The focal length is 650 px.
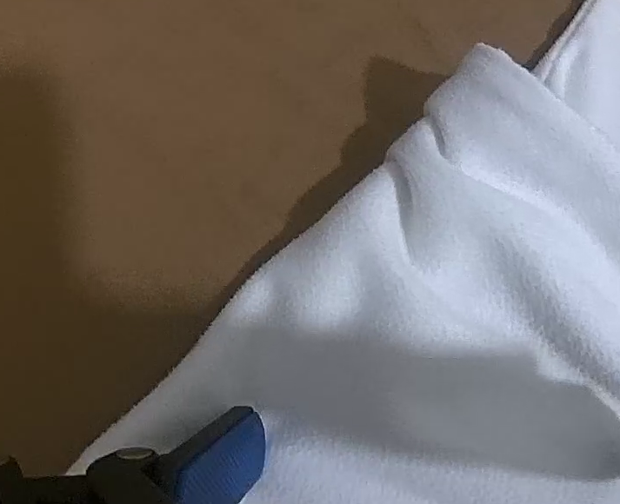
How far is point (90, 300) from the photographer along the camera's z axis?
0.606 feet

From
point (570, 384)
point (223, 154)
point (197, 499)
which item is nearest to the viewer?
point (197, 499)

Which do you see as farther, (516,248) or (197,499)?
(516,248)

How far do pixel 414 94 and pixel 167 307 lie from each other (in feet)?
0.397

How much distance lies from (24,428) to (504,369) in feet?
0.437

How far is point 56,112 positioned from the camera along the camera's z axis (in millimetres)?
213

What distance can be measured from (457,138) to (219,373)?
96 millimetres

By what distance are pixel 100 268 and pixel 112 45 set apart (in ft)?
0.301

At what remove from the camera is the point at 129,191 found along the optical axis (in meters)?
0.203

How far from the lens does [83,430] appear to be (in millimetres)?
167

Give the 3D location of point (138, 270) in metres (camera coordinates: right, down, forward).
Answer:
(-0.052, 0.005, 0.191)

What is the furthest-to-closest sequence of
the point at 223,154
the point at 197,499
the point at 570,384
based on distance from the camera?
the point at 223,154, the point at 570,384, the point at 197,499

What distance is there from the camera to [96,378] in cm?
17.4

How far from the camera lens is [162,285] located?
190 mm

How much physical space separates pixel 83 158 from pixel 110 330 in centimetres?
6.1

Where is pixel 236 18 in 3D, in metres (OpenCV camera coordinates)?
(-0.032, -0.091, 0.245)

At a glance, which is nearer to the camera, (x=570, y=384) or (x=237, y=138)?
(x=570, y=384)

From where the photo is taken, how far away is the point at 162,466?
4.22 inches

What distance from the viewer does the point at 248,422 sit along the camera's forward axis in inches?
5.37

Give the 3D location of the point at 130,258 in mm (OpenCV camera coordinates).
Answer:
(-55, 1, 193)

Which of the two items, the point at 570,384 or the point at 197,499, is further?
the point at 570,384

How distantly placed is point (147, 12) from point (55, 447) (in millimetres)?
164

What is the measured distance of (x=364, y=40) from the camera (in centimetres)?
25.0
